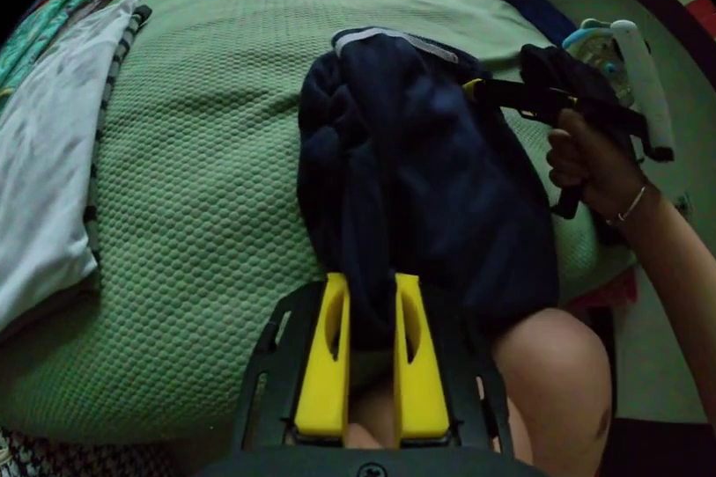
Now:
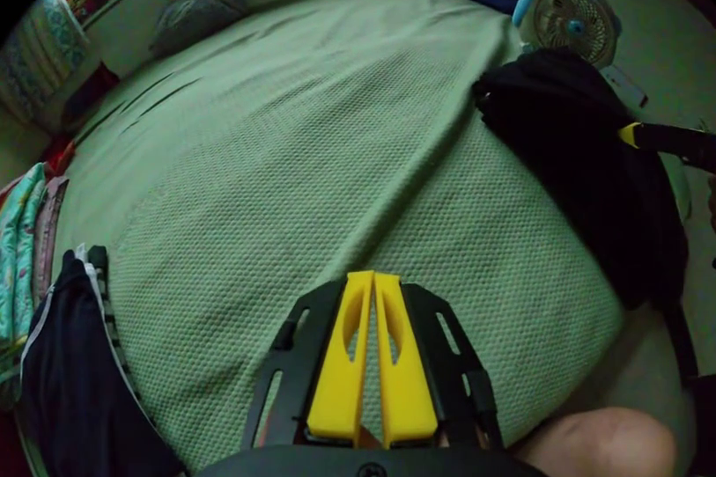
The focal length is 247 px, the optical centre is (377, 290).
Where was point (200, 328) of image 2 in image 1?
[235, 60]
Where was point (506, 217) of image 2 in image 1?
[526, 127]
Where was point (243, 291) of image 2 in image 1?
[299, 53]
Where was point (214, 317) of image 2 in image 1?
[257, 57]
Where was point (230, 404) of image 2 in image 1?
[223, 127]
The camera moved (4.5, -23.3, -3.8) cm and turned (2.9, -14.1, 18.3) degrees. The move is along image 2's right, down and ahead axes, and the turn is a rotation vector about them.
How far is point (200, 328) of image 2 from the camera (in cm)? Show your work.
Same point in image 1: (235, 60)
Lens distortion: too large to triangulate
Depth ≈ 26.0 cm
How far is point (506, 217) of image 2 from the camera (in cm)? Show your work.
Same point in image 1: (526, 127)
Lens distortion: too large to triangulate
Depth ≈ 31.1 cm
